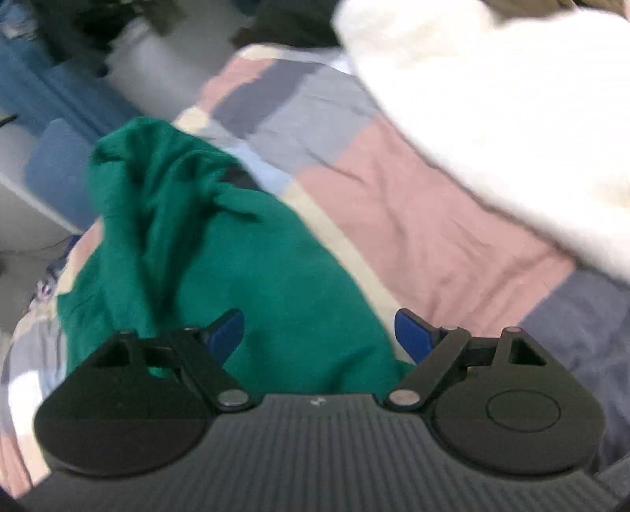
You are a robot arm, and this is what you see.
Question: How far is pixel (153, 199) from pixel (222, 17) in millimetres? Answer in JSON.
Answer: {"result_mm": 2386}

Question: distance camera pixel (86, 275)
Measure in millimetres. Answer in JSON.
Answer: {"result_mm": 363}

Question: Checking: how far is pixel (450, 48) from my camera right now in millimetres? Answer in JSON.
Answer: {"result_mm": 277}

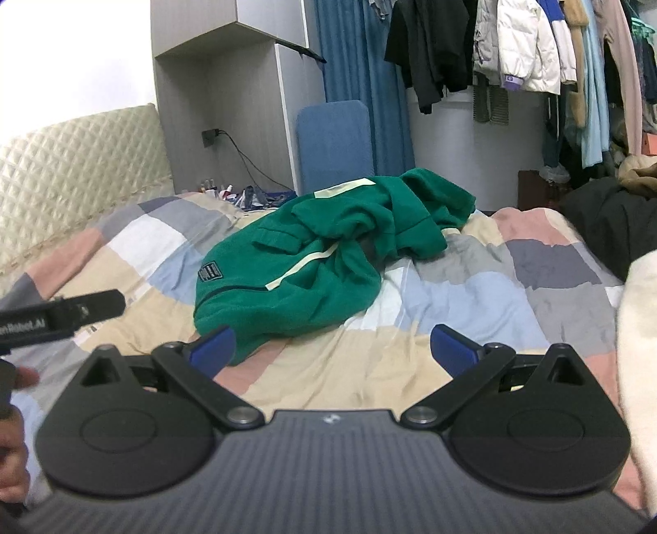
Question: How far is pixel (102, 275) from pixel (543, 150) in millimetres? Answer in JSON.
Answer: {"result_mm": 2738}

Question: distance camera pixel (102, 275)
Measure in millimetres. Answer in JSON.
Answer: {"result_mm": 610}

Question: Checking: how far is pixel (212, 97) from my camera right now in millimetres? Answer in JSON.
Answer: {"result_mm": 1481}

